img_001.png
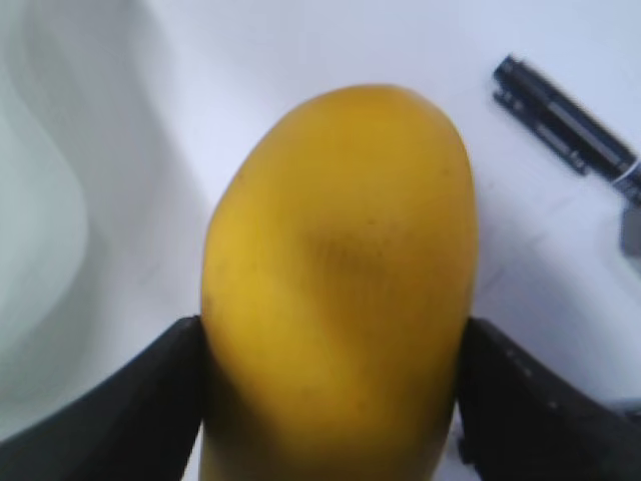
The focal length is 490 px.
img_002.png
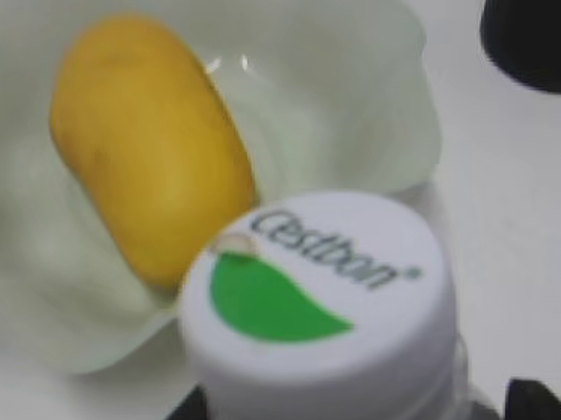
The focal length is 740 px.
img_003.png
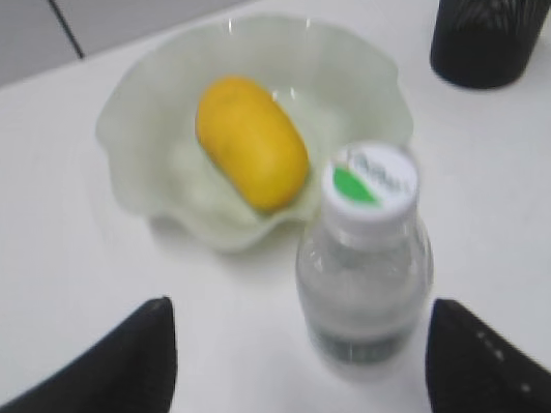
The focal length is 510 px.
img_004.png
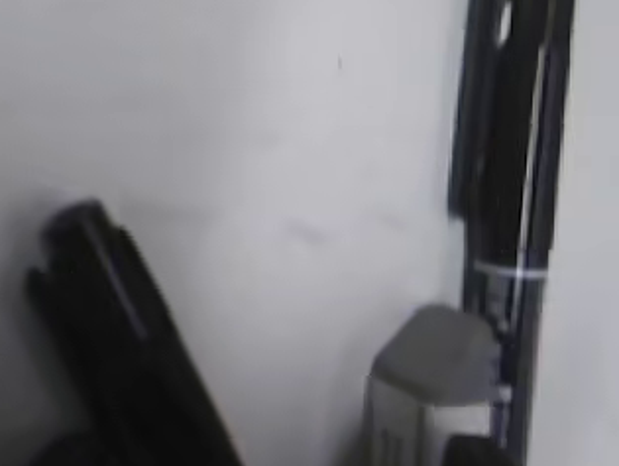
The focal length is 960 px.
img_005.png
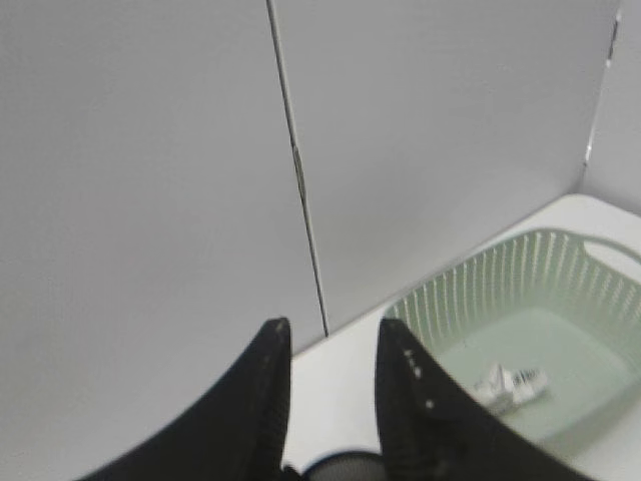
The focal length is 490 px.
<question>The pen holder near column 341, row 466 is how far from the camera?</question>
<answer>29.8 centimetres or so.</answer>
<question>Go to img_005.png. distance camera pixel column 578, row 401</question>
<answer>40.2 centimetres.</answer>
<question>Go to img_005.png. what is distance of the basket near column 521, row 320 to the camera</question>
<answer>The basket near column 521, row 320 sits about 47.4 centimetres away.</answer>
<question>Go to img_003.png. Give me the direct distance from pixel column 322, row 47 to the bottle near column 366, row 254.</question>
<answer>Looks like 25.5 centimetres.</answer>
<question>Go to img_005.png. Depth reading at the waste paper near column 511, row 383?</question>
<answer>Depth: 40.5 centimetres.</answer>
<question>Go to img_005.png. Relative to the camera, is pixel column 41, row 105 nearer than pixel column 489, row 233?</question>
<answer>Yes.</answer>
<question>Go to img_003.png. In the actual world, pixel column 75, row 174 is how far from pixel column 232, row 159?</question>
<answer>It comes to 14.1 centimetres.</answer>
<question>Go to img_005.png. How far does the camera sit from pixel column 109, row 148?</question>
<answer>Pixel column 109, row 148 sits about 29.8 centimetres away.</answer>
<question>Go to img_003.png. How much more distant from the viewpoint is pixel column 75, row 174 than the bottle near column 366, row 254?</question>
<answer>Close to 22.0 centimetres.</answer>
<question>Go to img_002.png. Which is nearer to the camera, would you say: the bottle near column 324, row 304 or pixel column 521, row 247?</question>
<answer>The bottle near column 324, row 304, I think.</answer>
